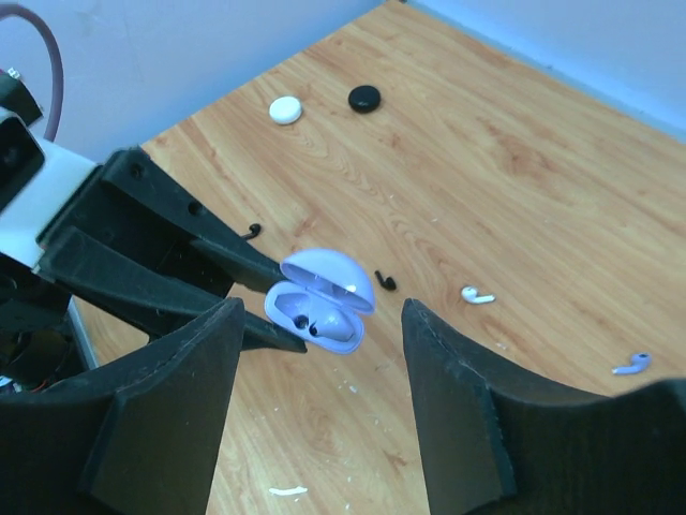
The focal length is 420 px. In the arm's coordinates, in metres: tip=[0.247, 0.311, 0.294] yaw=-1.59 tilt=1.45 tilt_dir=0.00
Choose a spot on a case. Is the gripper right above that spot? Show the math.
Case: pixel (318, 306)
Where the gripper would land: (341, 356)
Error right in the image ≈ -0.008 m
Error up in the image ≈ 0.020 m
Image right, in the arm's axes = (cos(yaw), sin(yaw)) = (cos(-1.59), sin(-1.59)) = (-0.019, -1.000)
Image up, in the arm's axes = (-sin(yaw), cos(yaw)) = (1.000, -0.019)
Move = error right × image right + error up × image up = -0.008 × (-0.019, -1.000) + 0.020 × (1.000, -0.019) = (0.020, 0.008) m
Goal = tip + move = (0.247, 0.311) + (0.020, 0.008) = (0.267, 0.319) m
Distance to move = √(0.020² + 0.008²) = 0.022 m
Lined up (within 0.02 m)? 0.022 ≥ 0.02, so no
